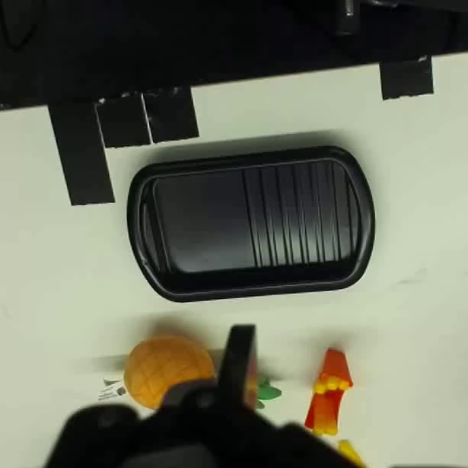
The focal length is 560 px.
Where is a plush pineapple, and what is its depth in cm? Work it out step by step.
Pixel: (167, 369)
Opposite edges: (125, 387), (203, 345)
Apparent span = sqrt((203 - 125)^2 + (387 - 345)^2) = 89 px
Actual span: about 9.6 cm
Depth = focal length * actual span / apparent span = 560 * 9.6 / 89 = 60.4 cm
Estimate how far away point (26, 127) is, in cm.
58.5
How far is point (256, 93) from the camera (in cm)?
55.6
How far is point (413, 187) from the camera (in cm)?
57.9
